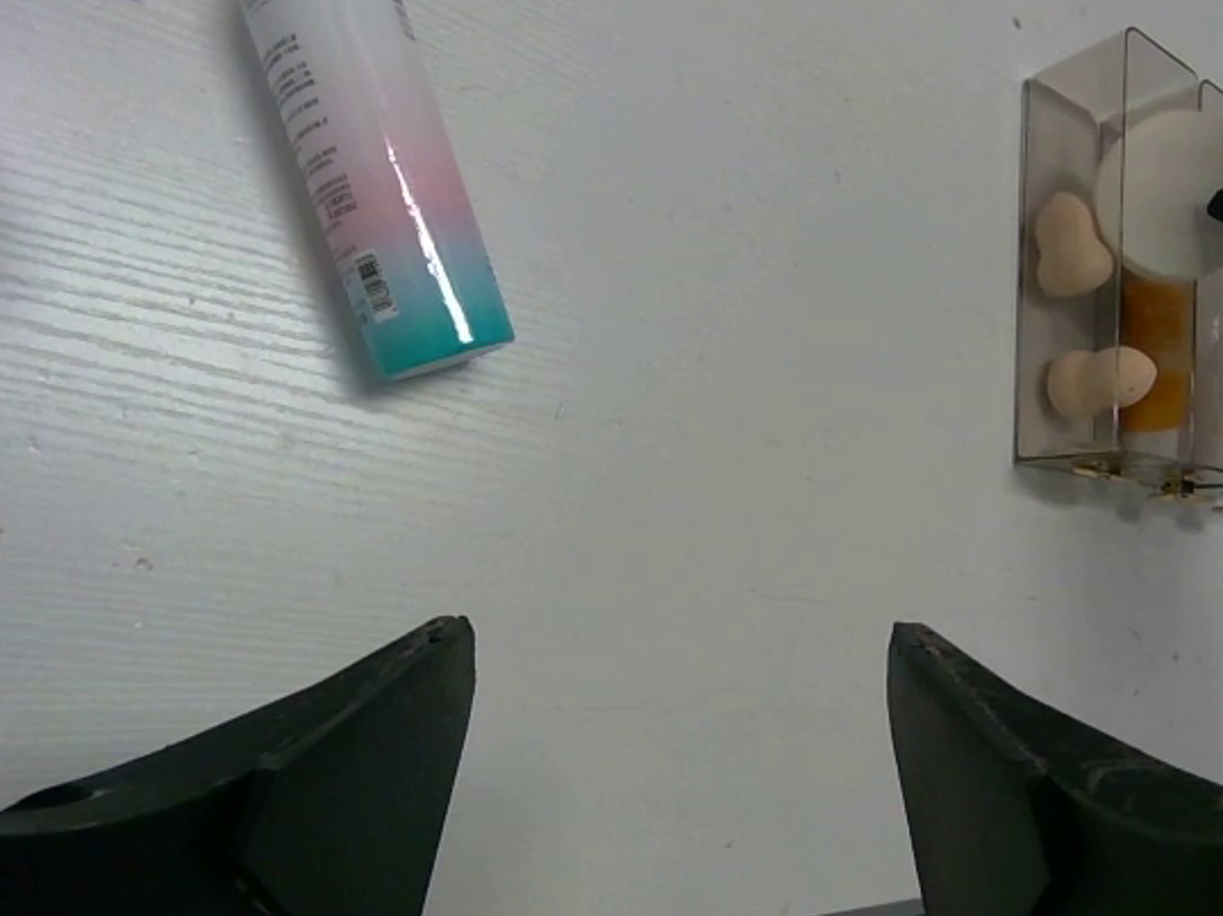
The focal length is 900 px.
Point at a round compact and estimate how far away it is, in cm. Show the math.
Pixel: (1176, 157)
Endpoints: (1162, 281), (1184, 109)
Span in pixels = sqrt((1184 - 1162)^2 + (281 - 109)^2) = 173 px
True span ≈ 9.4 cm
Distance from the camera = focal length * true span / span in pixels = 900 * 9.4 / 173 = 48.9 cm
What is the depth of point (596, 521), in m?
0.340
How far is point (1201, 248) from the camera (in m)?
0.480
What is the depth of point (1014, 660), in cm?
49.2
